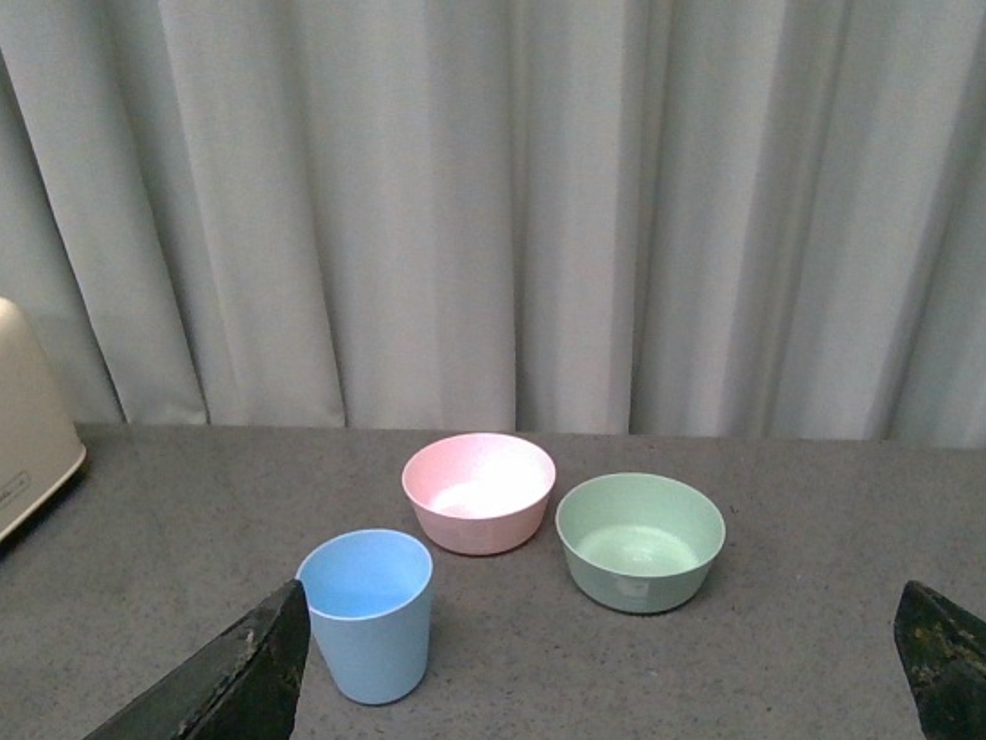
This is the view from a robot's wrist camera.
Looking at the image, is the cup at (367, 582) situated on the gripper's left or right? Left
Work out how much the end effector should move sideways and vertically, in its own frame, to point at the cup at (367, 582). Left 4.3 in / down 9.2 in
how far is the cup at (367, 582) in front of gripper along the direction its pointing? 10.5 in
